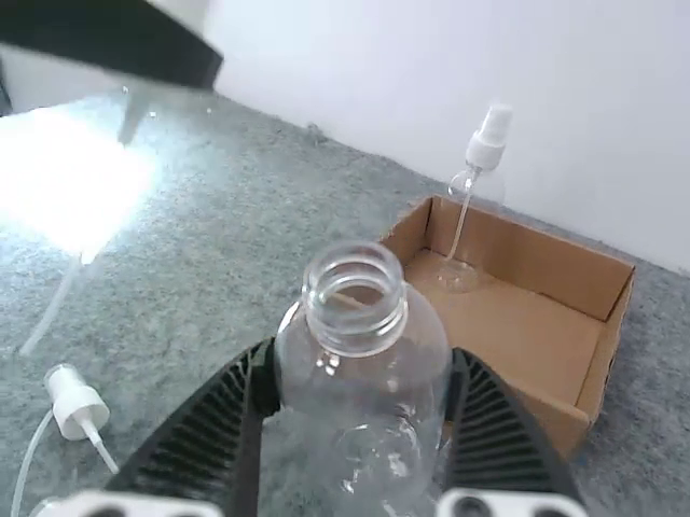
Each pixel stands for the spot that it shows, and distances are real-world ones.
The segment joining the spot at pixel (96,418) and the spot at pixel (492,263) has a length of thirty centimetres.
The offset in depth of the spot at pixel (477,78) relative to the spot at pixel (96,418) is twenty-two centimetres.
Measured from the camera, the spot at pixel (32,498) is twenty-three centimetres away.
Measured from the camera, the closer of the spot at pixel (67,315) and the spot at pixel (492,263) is the spot at pixel (67,315).
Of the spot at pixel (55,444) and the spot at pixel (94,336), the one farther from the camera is the spot at pixel (94,336).
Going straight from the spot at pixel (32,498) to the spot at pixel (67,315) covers fourteen centimetres.
